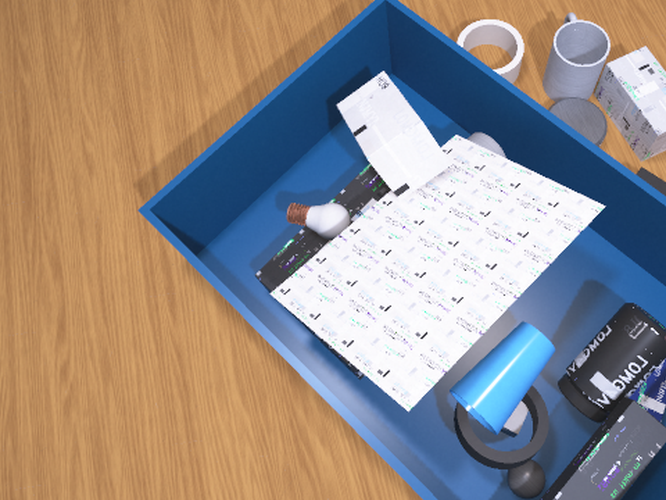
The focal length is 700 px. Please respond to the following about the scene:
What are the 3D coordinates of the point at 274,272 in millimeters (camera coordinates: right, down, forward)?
(-71, 27, 871)

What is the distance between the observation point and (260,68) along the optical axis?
3.431 ft

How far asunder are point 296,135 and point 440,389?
373mm

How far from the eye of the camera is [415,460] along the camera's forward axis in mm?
839

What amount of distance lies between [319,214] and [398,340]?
221 millimetres

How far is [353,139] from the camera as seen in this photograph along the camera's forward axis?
3.232 ft

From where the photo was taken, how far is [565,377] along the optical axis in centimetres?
78.1

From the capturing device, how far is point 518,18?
1020 mm

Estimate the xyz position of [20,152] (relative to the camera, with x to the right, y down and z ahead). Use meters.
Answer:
(-0.450, -0.143, 1.048)

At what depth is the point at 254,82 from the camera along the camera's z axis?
1039 mm

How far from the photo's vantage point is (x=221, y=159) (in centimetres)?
83.6

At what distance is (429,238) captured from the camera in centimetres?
74.9

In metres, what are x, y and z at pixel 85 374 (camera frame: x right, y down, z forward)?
(-0.309, 0.154, 0.928)

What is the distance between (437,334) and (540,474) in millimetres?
239

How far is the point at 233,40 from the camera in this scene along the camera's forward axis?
1068 millimetres
